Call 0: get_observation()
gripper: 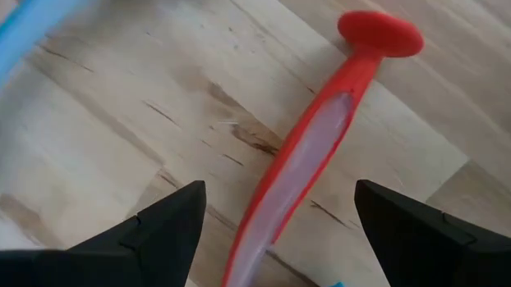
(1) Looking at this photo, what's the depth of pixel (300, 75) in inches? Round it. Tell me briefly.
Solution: Approximately 4 inches.
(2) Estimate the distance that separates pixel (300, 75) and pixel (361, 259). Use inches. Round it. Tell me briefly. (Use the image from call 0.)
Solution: Estimated: 3 inches.
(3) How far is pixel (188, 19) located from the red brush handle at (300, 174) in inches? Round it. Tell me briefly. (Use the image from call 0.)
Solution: Looks like 3 inches.
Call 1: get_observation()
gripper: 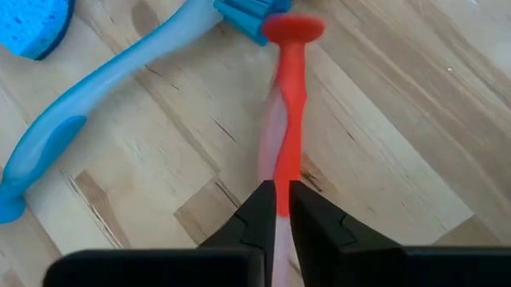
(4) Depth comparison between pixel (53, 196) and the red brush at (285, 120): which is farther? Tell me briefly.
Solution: It would be pixel (53, 196).
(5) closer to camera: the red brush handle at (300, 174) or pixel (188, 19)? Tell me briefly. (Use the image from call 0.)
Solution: That would be the red brush handle at (300, 174).
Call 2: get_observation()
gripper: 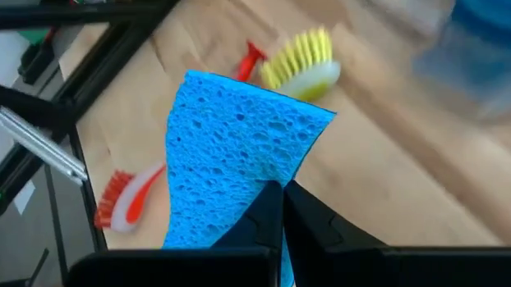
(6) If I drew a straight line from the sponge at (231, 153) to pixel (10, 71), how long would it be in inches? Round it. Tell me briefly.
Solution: Roughly 141 inches in a straight line.
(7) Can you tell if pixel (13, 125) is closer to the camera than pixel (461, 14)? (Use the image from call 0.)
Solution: no
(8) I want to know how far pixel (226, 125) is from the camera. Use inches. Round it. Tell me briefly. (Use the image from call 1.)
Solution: 6 inches.
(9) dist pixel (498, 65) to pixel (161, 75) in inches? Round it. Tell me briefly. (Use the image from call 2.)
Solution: Estimated: 13 inches.
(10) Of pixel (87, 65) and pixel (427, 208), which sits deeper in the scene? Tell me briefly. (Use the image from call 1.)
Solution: Pixel (87, 65).
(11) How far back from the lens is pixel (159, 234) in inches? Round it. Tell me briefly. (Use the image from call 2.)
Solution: Estimated at 11 inches.
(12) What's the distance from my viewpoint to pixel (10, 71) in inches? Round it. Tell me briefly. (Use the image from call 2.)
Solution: The camera is 105 inches from pixel (10, 71).
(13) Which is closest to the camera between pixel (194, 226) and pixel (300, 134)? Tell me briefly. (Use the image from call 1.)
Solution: Pixel (300, 134) is closer.
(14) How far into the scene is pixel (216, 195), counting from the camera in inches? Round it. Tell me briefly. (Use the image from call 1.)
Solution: Around 6 inches.
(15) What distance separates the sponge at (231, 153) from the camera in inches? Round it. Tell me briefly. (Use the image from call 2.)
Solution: I'd say 4 inches.
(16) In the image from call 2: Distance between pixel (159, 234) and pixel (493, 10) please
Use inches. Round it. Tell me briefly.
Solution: The distance is about 13 inches.
